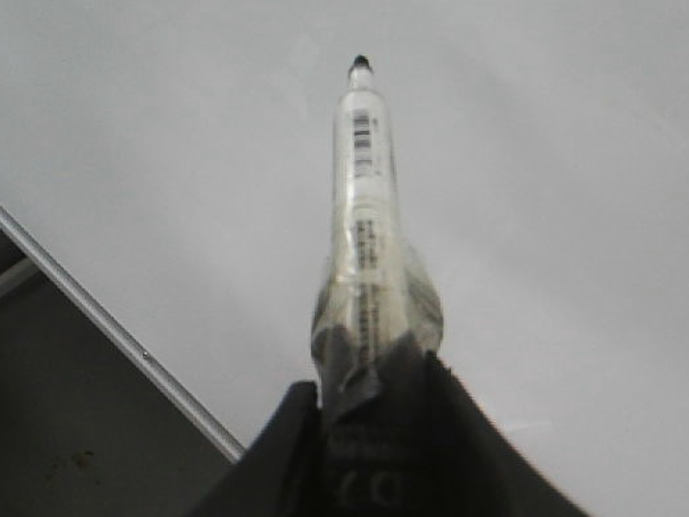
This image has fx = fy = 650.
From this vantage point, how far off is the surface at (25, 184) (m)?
0.50 m
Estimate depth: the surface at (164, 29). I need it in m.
0.39 m
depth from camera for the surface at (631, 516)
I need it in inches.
11 in
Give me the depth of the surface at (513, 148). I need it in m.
0.28 m
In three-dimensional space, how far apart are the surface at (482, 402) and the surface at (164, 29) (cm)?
28 cm
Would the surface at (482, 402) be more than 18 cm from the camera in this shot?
yes
